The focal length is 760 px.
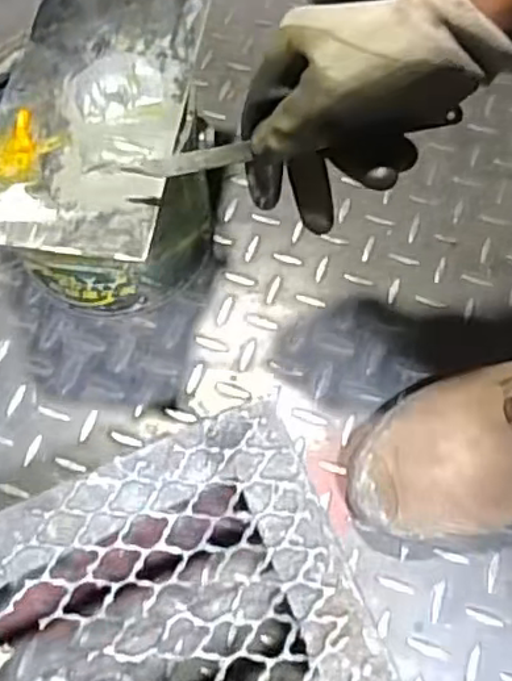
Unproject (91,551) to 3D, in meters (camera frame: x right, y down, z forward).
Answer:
(-0.093, 0.117, 0.446)

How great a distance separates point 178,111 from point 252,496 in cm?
24.3

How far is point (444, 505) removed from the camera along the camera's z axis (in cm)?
50.7

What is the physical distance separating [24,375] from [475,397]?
33.1 centimetres

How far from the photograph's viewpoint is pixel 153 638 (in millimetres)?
431

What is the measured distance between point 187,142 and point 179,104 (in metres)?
0.029

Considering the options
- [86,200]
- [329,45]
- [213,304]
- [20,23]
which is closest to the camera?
[329,45]

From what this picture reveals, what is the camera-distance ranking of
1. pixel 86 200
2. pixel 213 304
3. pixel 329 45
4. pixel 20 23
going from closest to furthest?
pixel 329 45
pixel 86 200
pixel 213 304
pixel 20 23

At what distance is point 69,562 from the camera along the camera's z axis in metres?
0.444

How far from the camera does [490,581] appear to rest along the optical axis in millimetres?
527

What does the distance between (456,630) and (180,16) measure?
449mm

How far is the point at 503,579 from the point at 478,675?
0.061 meters

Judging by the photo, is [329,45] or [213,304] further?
[213,304]

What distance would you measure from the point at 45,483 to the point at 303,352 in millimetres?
209

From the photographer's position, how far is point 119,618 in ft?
1.430

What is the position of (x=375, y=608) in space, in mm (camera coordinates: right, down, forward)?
(78, 171, 520)

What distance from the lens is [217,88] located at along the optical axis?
68.8cm

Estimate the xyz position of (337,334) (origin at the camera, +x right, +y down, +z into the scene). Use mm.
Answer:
(63, -7, 592)

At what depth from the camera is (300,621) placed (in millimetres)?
429

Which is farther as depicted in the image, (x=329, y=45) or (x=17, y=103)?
(x=17, y=103)

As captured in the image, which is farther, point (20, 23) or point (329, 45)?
point (20, 23)

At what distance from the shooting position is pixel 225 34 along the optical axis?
710 millimetres

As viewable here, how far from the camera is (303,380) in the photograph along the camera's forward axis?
0.581 m
